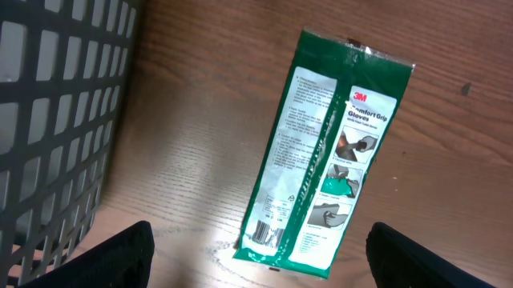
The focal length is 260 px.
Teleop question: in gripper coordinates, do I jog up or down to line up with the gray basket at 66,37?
In the gripper's frame, pointing straight at the gray basket at 66,37 requires the gripper to move up.
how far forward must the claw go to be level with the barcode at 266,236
Looking down the gripper's axis, the fingertips are behind the barcode at 266,236 by 18.2cm.
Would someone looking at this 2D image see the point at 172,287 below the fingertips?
Yes.
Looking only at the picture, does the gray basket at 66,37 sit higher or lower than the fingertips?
The gray basket at 66,37 is higher in the picture.
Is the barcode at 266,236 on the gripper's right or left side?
In the photo, the barcode at 266,236 is found to the right of the gripper.
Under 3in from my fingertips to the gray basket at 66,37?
No
